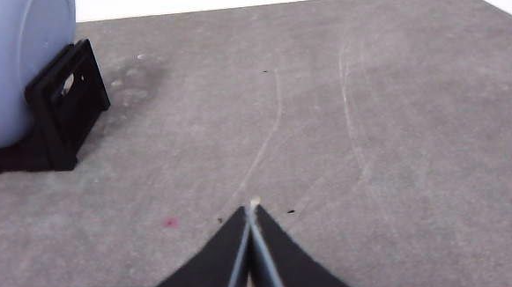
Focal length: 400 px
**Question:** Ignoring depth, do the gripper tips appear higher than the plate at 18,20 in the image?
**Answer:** no

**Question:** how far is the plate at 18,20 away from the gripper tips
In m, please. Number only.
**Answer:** 0.253

